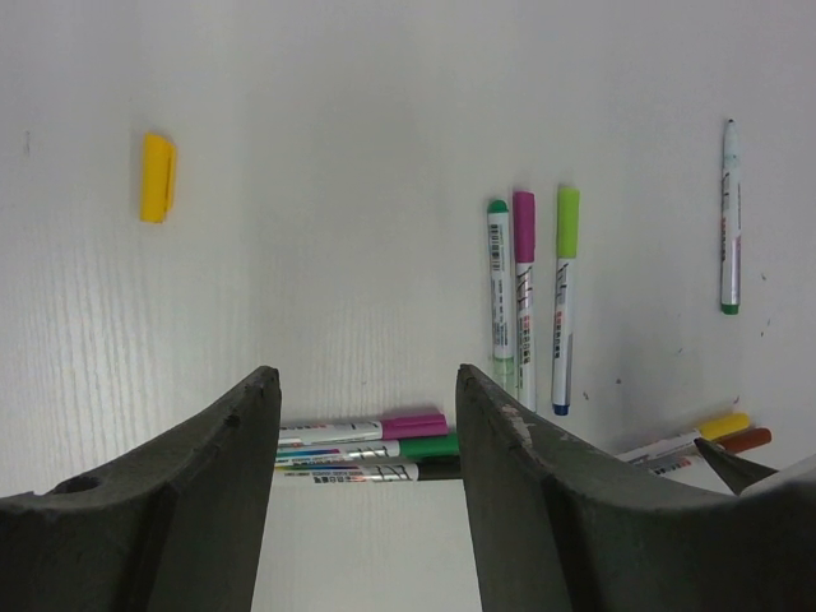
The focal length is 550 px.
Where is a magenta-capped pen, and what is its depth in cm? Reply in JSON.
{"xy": [422, 426], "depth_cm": 31.9}
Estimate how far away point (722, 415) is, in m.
0.396
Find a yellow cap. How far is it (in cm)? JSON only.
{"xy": [160, 152], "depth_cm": 26.2}
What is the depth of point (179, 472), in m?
0.078
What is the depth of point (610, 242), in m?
0.350
